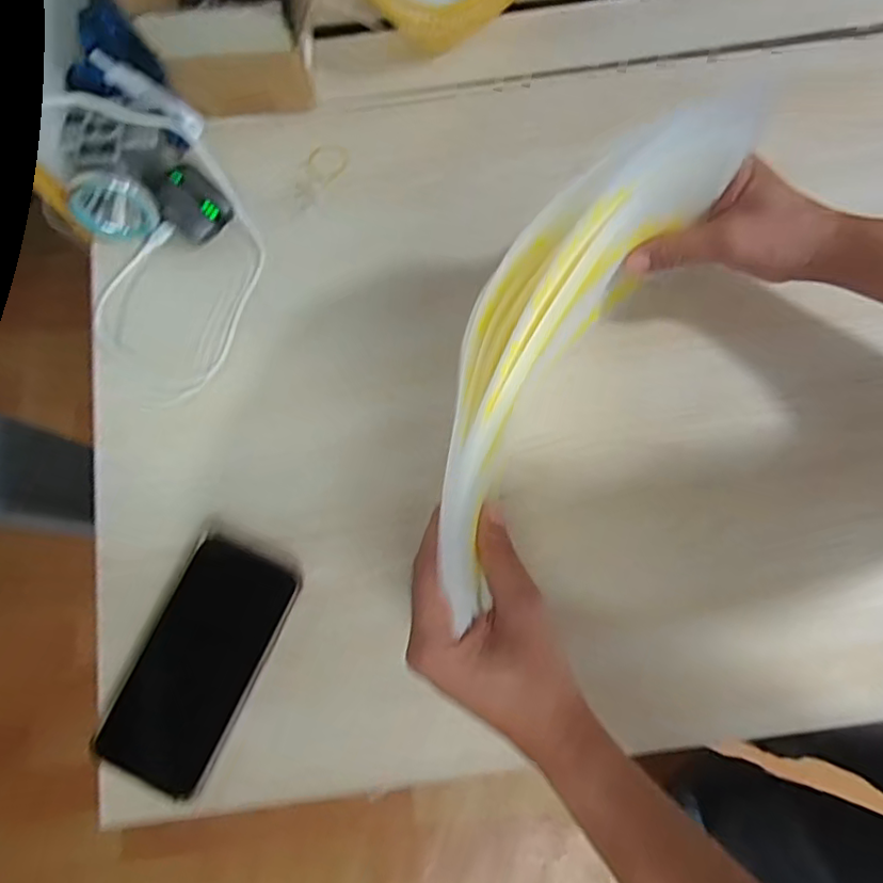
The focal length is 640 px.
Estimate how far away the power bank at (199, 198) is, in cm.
49.8
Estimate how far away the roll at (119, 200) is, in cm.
47.7
